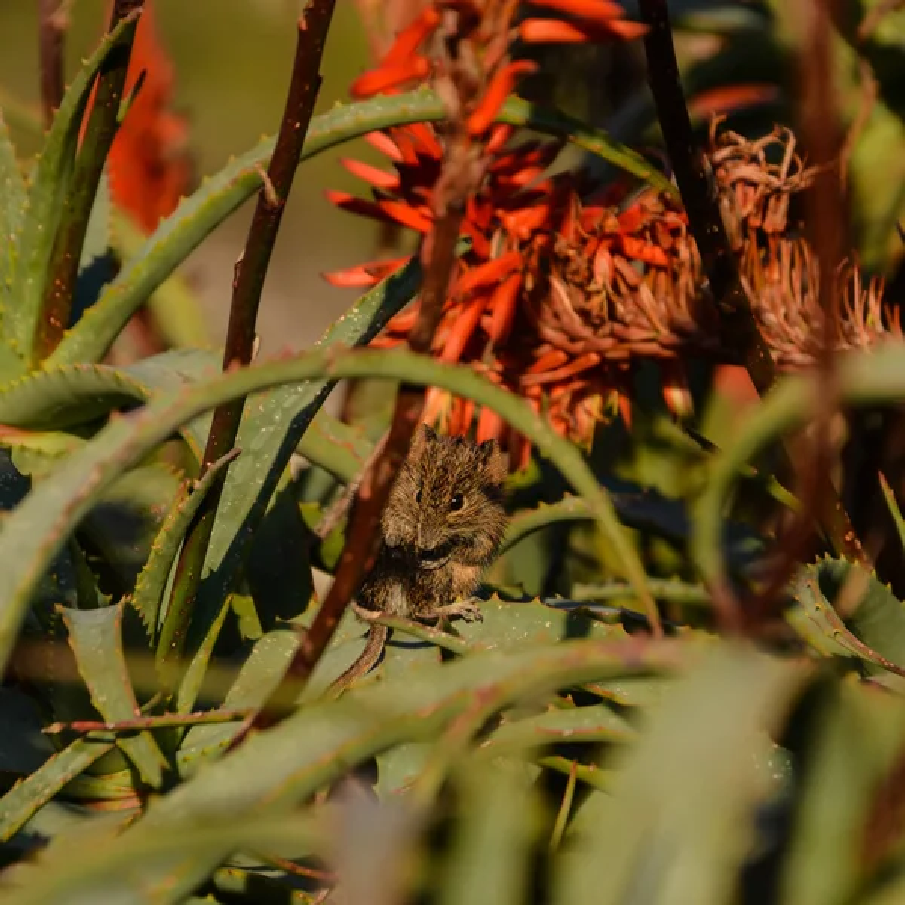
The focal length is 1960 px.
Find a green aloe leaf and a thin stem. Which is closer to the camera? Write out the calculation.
Green aloe leaf: at (332, 750), depth ≈ 62.9 cm
Thin stem: at (150, 721), depth ≈ 76.5 cm
Comparison: 62.9 < 76.5
Answer: green aloe leaf
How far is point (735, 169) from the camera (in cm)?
100.4
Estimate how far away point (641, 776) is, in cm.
59.1
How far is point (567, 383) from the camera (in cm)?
102.9
